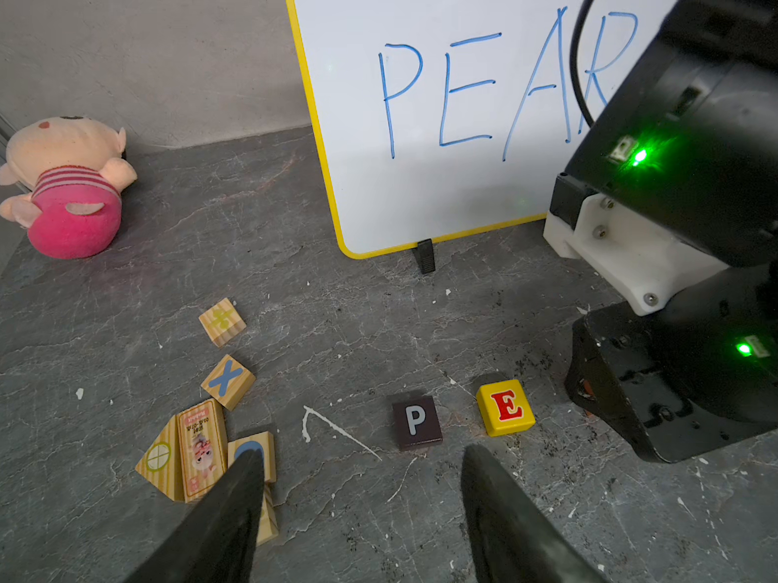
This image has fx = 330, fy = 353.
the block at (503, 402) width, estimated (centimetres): 3.2
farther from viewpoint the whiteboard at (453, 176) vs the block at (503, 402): whiteboard
